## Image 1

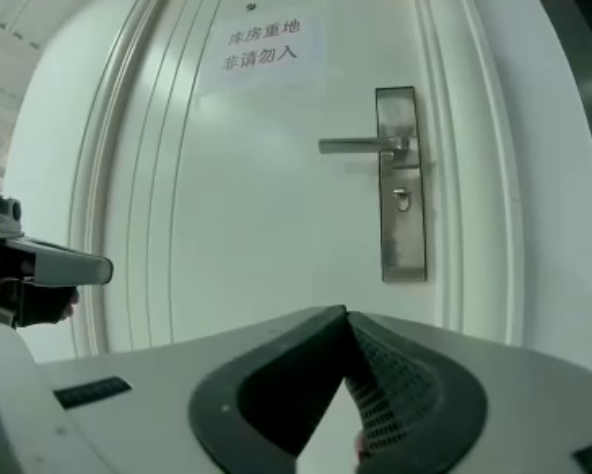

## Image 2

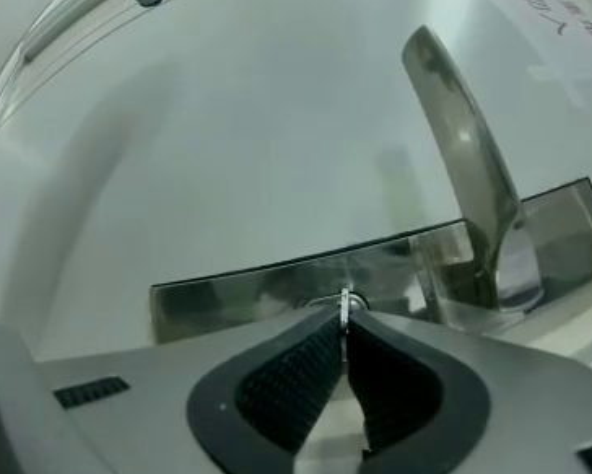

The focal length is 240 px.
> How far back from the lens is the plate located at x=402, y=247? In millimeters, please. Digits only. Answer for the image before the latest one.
361
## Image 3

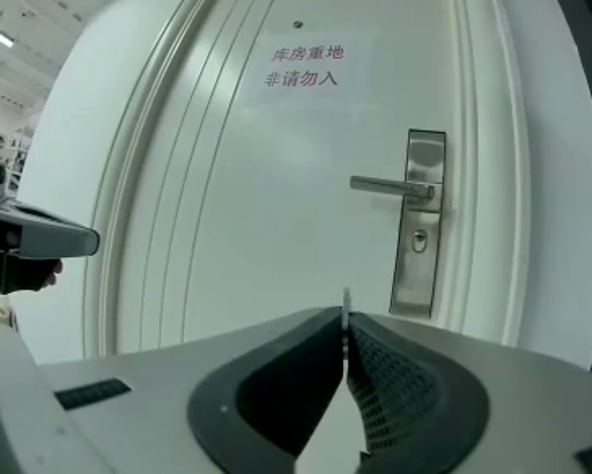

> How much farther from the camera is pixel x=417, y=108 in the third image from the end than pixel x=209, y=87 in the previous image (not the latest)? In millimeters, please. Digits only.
143
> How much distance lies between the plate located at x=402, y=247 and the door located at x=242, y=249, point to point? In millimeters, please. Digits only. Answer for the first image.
280
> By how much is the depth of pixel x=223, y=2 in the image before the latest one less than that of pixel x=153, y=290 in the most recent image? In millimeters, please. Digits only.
369
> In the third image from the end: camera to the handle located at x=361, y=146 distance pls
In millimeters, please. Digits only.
325
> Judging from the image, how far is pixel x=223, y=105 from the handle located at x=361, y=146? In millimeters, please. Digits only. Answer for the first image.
343
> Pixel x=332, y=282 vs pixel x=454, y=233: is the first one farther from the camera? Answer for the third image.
Yes.
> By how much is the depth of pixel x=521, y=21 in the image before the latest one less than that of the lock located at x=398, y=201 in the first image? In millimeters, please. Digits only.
233
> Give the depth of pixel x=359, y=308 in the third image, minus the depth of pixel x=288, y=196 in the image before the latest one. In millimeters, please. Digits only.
257
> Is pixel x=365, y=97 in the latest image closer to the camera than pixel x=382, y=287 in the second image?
No.
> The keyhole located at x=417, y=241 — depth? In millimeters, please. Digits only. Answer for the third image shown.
386
